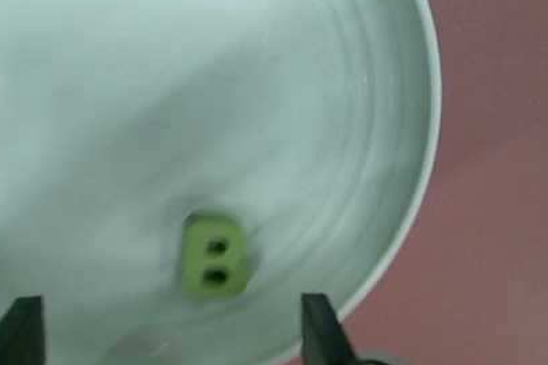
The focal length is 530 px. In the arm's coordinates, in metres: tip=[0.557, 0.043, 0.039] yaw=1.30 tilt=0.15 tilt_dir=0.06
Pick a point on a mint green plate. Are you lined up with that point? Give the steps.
Mint green plate: at (82, 22)
Going straight down, the gripper lands at: (172, 256)
Error right in the image ~ -0.027 m
Error up in the image ~ 0.087 m
Image right, in the arm's axes = (cos(yaw), sin(yaw)) = (cos(1.30), sin(1.30)) = (0.267, 0.964)
Image up, in the arm's axes = (-sin(yaw), cos(yaw)) = (-0.964, 0.267)
Move = error right * image right + error up * image up = -0.027 * (0.267, 0.964) + 0.087 * (-0.964, 0.267) = (-0.091, -0.003) m
New position = tip + move = (0.557, 0.043) + (-0.091, -0.003) = (0.466, 0.040) m
Length of the move = sqrt((-0.091)**2 + (-0.003)**2) = 0.091 m
Lined up (within 0.02 m)? 0.091 >= 0.02, so no
